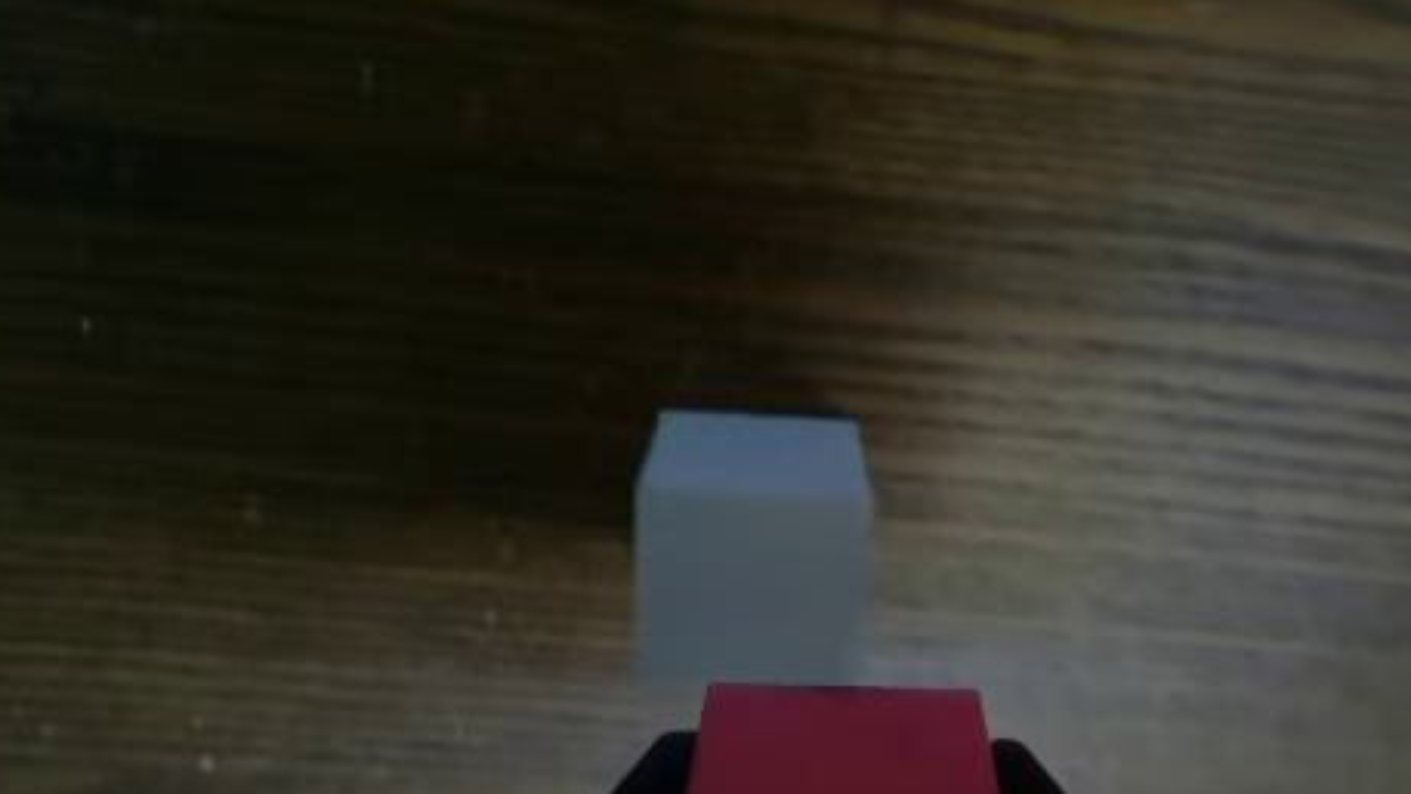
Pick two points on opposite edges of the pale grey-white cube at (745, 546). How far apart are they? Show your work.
Actual span ≈ 3.1 cm
Edges: (637, 546), (869, 546)
Apparent span = 869 - 637 = 232 px
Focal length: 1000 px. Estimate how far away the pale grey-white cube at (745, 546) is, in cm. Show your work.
Depth = focal length · actual span / apparent span = 1000 · 3.1 / 232 = 13.4 cm
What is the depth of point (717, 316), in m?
0.128
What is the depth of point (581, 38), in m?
0.117
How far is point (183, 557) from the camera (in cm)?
13.3
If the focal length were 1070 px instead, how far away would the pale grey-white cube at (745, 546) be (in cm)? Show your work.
Depth = focal length · actual span / apparent span = 1070 · 3.1 / 232 = 14.3 cm
